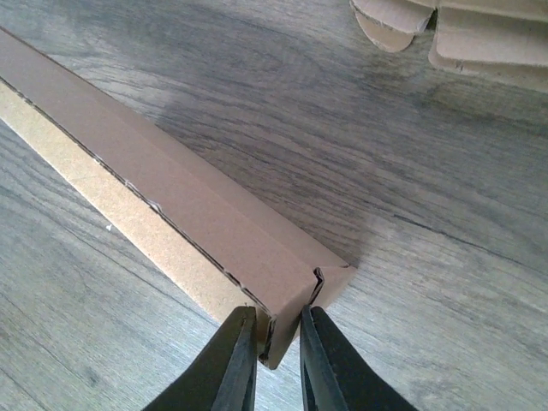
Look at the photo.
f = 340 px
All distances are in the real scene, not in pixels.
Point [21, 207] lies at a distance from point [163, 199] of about 29.2 cm.
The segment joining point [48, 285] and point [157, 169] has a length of 24.8 cm.
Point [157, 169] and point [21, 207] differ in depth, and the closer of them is point [157, 169].
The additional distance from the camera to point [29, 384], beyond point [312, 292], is 18.6 cm.
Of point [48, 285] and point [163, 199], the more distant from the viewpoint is point [48, 285].
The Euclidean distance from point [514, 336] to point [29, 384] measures 37.0 cm.
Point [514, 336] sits 18.8 cm from the camera.
